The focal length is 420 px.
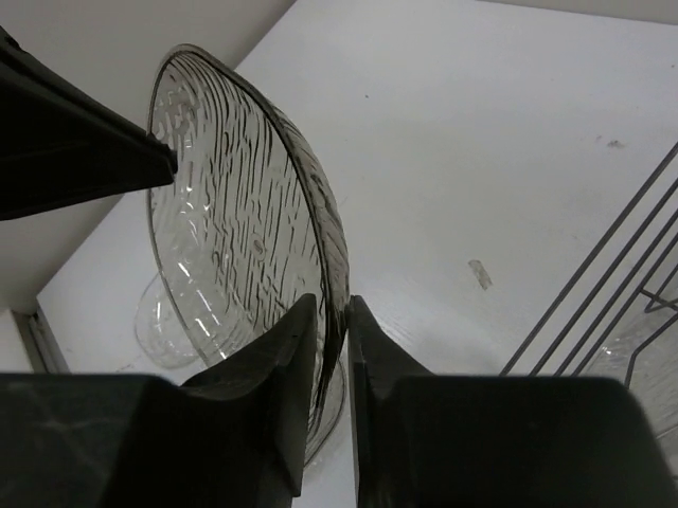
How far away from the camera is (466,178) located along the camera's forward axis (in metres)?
0.414

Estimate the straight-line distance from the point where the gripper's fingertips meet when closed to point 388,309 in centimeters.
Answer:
24.4

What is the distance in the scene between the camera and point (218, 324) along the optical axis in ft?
0.726

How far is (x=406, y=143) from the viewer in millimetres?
466

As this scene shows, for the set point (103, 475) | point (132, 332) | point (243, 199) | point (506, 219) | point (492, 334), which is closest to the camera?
point (103, 475)

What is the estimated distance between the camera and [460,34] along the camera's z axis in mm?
508

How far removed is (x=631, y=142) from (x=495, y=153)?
0.115m

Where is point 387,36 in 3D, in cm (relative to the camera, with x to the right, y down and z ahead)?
(5.3, -29.3, 56.4)

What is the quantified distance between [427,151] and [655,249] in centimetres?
22.7

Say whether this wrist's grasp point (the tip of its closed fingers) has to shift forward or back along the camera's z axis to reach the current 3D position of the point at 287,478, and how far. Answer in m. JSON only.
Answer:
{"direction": "back", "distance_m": 0.067}

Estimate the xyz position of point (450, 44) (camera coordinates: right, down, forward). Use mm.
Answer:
(126, -253, 507)

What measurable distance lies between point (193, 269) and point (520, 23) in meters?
0.466

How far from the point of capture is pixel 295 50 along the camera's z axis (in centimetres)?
64.1

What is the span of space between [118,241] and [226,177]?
1.659ft

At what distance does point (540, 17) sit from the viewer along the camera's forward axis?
0.467 m

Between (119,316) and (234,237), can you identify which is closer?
(234,237)

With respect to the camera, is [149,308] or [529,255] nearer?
[529,255]

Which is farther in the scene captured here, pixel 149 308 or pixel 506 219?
pixel 149 308

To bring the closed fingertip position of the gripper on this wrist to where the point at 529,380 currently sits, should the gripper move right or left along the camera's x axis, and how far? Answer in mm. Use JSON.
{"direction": "right", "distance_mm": 20}

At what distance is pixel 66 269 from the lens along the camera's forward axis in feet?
2.094

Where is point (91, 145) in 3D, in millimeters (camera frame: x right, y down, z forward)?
(-110, -45, 177)

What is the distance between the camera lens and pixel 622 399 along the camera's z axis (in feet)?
0.107

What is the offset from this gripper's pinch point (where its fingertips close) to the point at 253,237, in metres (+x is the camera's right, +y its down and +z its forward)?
(-0.038, -0.025, 0.045)

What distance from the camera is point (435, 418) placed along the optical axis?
0.102ft

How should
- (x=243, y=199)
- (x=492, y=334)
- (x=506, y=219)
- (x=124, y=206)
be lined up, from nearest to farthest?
(x=243, y=199), (x=492, y=334), (x=506, y=219), (x=124, y=206)

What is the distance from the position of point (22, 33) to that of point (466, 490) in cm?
69.5

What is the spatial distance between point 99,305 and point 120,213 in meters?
0.154
